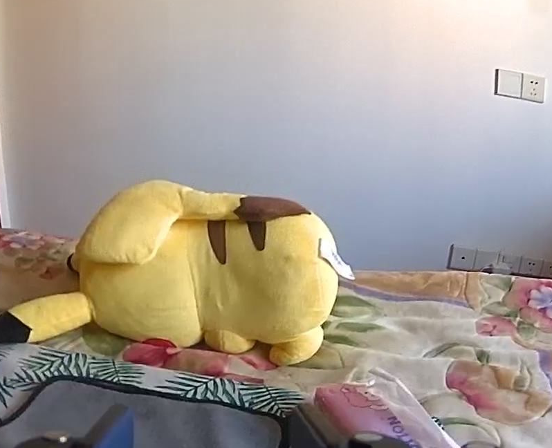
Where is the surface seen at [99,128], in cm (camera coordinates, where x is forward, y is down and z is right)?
(176.3, -36.0, -62.8)

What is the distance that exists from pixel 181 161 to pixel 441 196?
877 mm

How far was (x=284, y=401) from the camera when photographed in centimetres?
56.7

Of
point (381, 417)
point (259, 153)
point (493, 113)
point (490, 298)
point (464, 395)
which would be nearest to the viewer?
point (381, 417)

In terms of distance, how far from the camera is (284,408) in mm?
556

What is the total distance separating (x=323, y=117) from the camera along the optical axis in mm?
1612

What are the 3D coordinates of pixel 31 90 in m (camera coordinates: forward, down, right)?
(1.762, -0.540, -0.912)

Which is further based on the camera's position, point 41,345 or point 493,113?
point 493,113

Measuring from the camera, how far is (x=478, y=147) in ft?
5.04

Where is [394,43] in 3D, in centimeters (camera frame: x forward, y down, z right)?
(150.5, -56.5, 37.5)

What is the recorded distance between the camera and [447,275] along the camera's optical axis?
3.037ft

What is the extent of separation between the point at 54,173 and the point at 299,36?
3.432 ft

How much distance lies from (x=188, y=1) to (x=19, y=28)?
694 mm

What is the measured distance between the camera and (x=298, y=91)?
1.60 metres

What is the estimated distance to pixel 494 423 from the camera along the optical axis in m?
0.56

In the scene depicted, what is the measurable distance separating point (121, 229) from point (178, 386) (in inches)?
9.02

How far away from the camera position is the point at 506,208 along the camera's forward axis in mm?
1567

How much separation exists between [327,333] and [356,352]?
67 mm

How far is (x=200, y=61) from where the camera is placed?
1631 mm

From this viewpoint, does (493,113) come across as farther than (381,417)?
Yes

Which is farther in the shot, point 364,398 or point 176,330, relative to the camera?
point 176,330

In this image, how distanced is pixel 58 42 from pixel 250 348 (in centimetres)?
149.9

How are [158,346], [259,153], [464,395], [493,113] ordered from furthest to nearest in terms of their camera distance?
[259,153] > [493,113] > [158,346] > [464,395]
